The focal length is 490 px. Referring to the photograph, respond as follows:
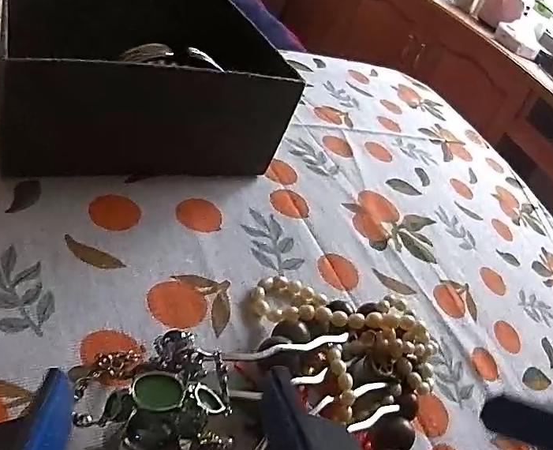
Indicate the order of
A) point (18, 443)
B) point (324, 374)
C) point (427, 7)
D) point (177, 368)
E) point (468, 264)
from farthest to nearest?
1. point (427, 7)
2. point (468, 264)
3. point (324, 374)
4. point (177, 368)
5. point (18, 443)

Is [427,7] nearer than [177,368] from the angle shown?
No

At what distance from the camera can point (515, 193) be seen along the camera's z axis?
37.9cm

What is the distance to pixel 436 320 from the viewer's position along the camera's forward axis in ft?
0.726

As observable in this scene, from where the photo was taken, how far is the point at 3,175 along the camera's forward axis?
17.7 centimetres

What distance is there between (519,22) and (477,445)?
1.512 meters

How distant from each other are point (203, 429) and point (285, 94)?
14.1 cm

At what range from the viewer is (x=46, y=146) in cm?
17.4

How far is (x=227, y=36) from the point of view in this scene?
0.840 feet

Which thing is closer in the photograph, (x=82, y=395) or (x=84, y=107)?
(x=82, y=395)

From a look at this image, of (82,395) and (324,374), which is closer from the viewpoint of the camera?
(82,395)

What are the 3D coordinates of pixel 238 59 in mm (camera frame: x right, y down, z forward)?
(-17, -87, 247)

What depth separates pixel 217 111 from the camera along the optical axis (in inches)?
7.79

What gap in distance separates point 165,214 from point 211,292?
0.042 m

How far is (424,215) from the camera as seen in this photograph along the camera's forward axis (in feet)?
0.928

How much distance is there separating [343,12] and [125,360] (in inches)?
67.86

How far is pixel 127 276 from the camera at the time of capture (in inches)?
6.62

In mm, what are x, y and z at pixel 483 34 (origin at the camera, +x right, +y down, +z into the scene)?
(634, -553, 1262)

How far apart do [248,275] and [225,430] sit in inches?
2.90

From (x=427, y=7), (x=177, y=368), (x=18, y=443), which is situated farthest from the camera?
(x=427, y=7)

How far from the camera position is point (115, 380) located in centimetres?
13.9

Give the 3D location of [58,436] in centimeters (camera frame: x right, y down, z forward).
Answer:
(-4.7, 4.7, 9.2)

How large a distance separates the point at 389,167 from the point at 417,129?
91mm
